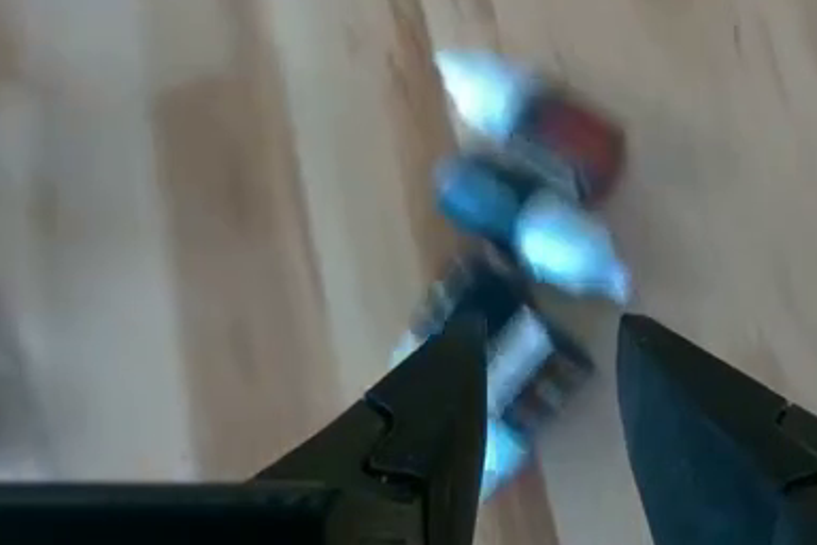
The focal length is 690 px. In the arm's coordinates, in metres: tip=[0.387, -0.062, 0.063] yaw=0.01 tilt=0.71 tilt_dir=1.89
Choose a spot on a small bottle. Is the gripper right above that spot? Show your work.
Small bottle: at (554, 137)
Going straight down, the gripper lands at: (604, 382)
Gap right in the image ≈ -0.007 m
Gap up in the image ≈ 0.054 m
Image right, in the arm's axes = (cos(yaw), sin(yaw)) = (cos(0.01), sin(0.01)) = (1.000, 0.010)
Image up, in the arm's axes = (-sin(yaw), cos(yaw)) = (-0.010, 1.000)
Move = gap right * image right + gap up * image up = -0.007 * (1.000, 0.010) + 0.054 * (-0.010, 1.000) = (-0.008, 0.054) m
Target = tip + move = (0.387, -0.062) + (-0.008, 0.054) = (0.379, -0.008) m
Distance to move = sqrt((-0.008)^2 + 0.054^2) = 0.055 m
Lined up (within 0.02 m)? 0.055 >= 0.02, so no
